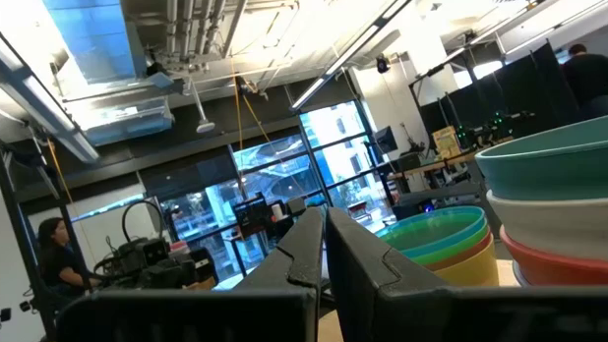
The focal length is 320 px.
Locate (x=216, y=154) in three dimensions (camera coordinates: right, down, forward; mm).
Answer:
(-1212, -226, 4445)

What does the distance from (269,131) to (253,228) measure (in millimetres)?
1708

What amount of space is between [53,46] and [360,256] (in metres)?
3.543

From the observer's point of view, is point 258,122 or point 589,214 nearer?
point 589,214

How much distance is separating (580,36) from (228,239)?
16.058 feet

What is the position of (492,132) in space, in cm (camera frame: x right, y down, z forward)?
(161.4, -33.4, 275.7)

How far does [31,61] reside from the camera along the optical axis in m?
2.581

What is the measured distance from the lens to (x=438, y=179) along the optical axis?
3.373m

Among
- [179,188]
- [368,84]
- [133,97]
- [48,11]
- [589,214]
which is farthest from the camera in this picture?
[368,84]

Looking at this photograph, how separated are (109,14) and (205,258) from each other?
7.854 ft

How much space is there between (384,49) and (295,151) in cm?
198.8

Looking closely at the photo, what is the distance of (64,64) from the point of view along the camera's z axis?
2.881m

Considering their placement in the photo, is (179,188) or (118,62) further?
(179,188)

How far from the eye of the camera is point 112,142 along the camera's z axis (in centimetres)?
395.2

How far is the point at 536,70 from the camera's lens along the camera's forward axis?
2646mm

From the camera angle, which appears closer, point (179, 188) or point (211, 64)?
point (211, 64)

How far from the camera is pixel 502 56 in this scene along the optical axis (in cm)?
452.1

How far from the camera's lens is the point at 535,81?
104.44 inches

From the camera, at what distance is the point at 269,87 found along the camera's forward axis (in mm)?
4821

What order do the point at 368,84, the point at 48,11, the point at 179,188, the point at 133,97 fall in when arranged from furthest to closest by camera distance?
the point at 368,84
the point at 179,188
the point at 133,97
the point at 48,11

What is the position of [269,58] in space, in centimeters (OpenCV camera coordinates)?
(-43.8, -140.9, 400.6)

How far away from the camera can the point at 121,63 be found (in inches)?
111.89

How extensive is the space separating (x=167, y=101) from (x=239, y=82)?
983mm
